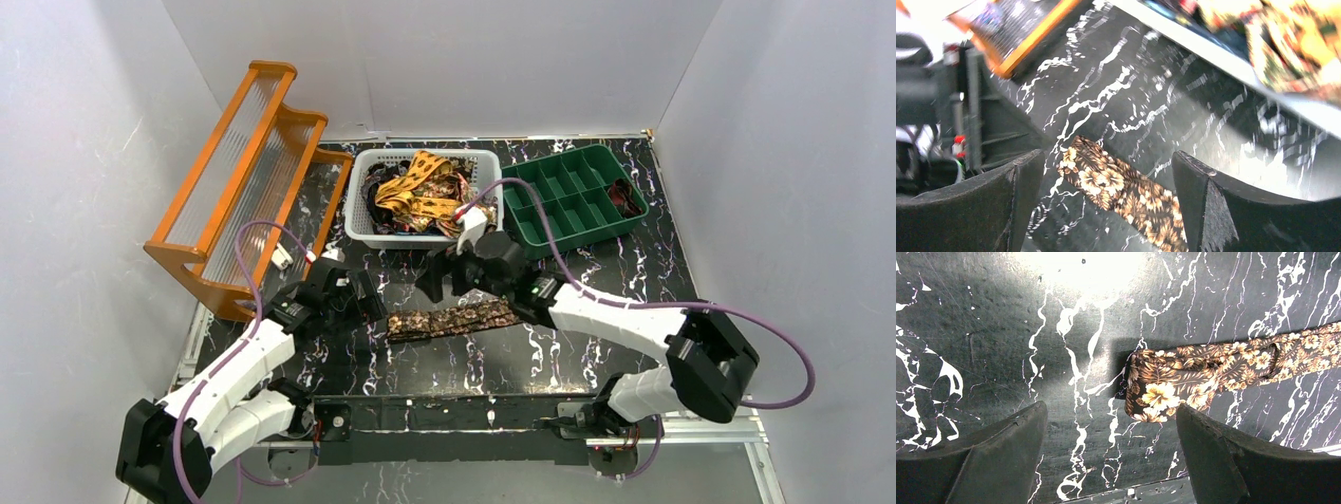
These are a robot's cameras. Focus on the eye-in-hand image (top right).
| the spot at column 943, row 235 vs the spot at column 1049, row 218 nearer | the spot at column 943, row 235 |
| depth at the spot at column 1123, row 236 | 278 mm |
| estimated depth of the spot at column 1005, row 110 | 207 mm |
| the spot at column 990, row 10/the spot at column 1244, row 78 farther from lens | the spot at column 990, row 10 |
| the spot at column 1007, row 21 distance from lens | 432 mm |
